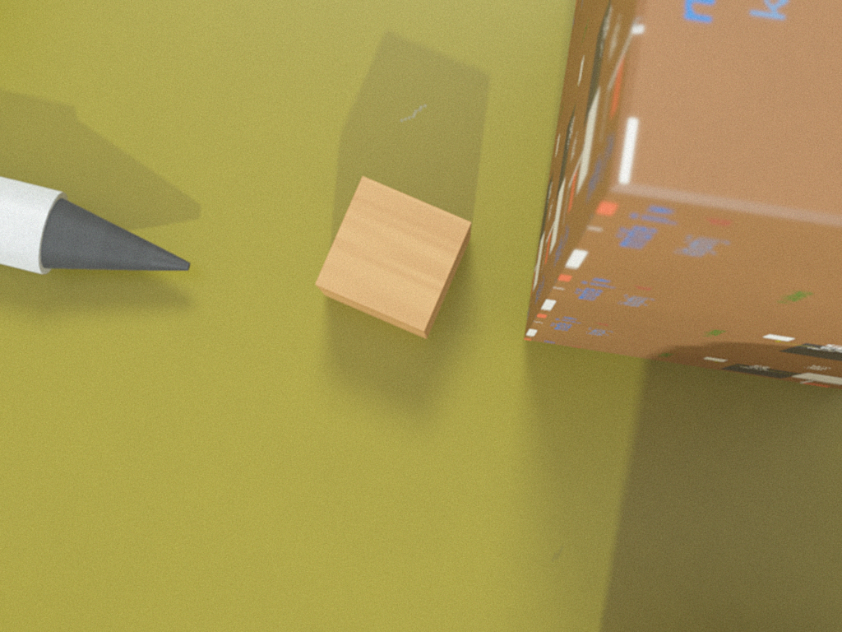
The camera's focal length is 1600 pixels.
The cube at (394, 257) and point (408, 320) sit about 1.3 cm from each other.
Point (11, 216) and point (674, 353) sit about 13.6 cm from each other.
Point (21, 243) and point (396, 251) sit about 7.7 cm from each other.
Point (549, 397) and point (147, 337) sit about 8.6 cm from each other.
